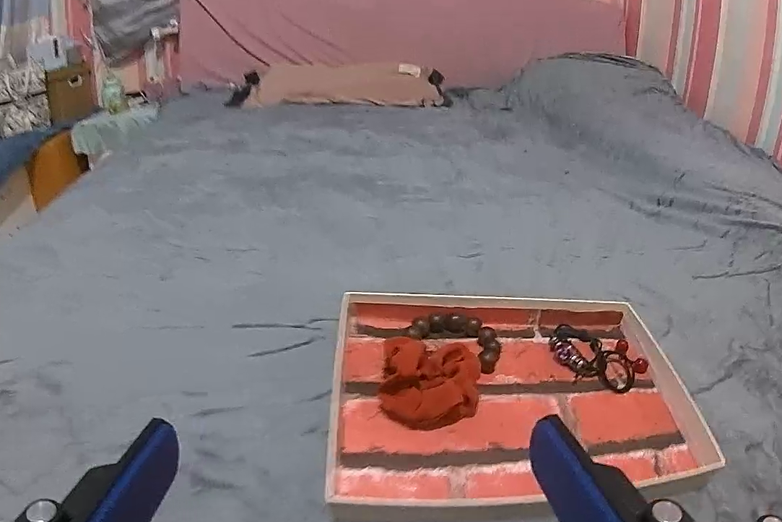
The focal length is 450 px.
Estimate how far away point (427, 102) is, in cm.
144.4
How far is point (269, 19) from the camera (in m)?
1.561
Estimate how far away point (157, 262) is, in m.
0.561
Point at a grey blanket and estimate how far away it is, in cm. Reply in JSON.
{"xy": [183, 283], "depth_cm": 52.2}
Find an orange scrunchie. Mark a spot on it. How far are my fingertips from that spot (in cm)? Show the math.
Where the fingertips would meet: pixel (351, 406), depth: about 13.1 cm
Orange scrunchie: pixel (428, 388), depth: about 34.9 cm
Ahead = object depth - fingertip depth = 34.9 - 13.1 = 21.8 cm
Right of the fingertips: about 6.1 cm
Down from the fingertips: about 4.4 cm
Straight-line distance = sqrt(ahead^2 + right^2 + down^2) = sqrt(21.8^2 + 6.1^2 + 4.4^2) = 23.1 cm
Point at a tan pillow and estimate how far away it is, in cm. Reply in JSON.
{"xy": [380, 84], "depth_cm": 153.3}
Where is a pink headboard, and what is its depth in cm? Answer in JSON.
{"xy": [480, 29], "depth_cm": 157.3}
